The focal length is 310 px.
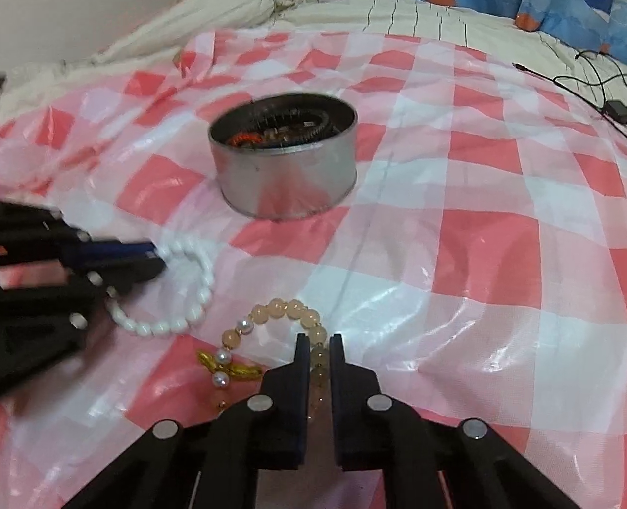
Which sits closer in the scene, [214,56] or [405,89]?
[405,89]

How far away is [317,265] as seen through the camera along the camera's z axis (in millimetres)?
150

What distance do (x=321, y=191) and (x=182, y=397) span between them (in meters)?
0.14

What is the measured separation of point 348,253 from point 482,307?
0.07m

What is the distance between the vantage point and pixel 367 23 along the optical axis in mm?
534

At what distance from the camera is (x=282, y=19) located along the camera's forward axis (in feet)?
2.03

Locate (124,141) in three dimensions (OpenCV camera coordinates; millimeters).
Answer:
(-191, -117, 250)

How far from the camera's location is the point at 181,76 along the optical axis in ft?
1.21

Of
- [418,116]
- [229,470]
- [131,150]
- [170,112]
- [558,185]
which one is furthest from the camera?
[170,112]

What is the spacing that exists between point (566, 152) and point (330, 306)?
0.769ft

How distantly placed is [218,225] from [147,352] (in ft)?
0.29

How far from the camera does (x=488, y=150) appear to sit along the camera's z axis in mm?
194

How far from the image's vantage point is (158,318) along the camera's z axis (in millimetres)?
141

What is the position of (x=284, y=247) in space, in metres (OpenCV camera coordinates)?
(-0.016, -0.004, 0.164)

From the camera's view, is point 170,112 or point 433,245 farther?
point 170,112

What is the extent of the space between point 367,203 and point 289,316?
0.09m

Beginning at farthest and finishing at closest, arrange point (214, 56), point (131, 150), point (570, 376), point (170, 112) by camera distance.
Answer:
point (214, 56) > point (170, 112) > point (131, 150) > point (570, 376)

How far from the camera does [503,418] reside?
89 mm

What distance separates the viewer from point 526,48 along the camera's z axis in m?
0.41

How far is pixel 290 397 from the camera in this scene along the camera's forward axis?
7.9cm

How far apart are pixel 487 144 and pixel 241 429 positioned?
0.24 meters

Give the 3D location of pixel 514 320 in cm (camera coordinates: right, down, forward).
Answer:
(9.0, 2.8, 11.2)

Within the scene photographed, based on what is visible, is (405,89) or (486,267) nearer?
(486,267)
